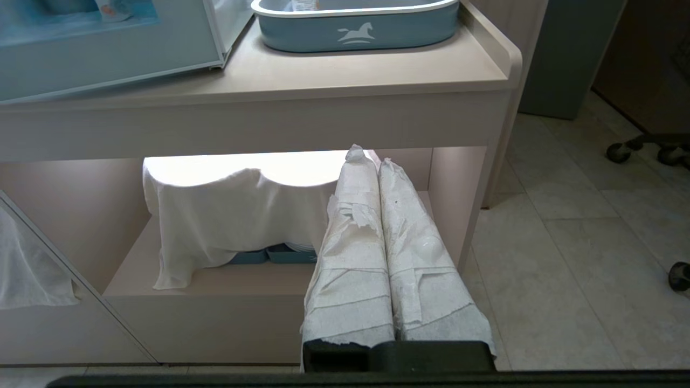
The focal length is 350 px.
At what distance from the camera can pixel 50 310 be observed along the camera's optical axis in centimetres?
85.9

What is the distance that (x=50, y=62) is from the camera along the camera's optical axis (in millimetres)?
448

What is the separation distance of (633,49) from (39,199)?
252.4cm

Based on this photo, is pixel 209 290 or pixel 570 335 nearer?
pixel 209 290

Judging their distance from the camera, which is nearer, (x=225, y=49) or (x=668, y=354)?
(x=225, y=49)

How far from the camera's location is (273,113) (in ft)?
1.60

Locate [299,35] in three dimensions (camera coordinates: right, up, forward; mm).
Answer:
(-73, 245, 539)

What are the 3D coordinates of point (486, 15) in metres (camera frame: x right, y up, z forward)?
(0.409, 0.524, 1.019)

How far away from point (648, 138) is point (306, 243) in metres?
1.57

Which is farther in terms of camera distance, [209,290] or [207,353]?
[207,353]

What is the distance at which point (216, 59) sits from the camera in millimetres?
493

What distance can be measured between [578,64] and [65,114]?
6.894ft

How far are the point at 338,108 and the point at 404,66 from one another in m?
0.11

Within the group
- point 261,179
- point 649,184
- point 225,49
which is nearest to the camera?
point 225,49

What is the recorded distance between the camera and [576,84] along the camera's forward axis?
1.84 m

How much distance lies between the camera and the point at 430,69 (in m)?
0.48

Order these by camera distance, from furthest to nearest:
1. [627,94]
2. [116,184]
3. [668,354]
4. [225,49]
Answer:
[627,94]
[668,354]
[116,184]
[225,49]

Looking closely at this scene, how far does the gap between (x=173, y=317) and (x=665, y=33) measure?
7.724ft

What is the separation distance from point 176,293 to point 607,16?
2.08 m

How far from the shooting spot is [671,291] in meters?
1.21

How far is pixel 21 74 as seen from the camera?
0.45 m

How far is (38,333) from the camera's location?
3.075 ft

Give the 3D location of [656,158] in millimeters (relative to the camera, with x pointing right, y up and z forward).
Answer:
(1487, 171, 1666)
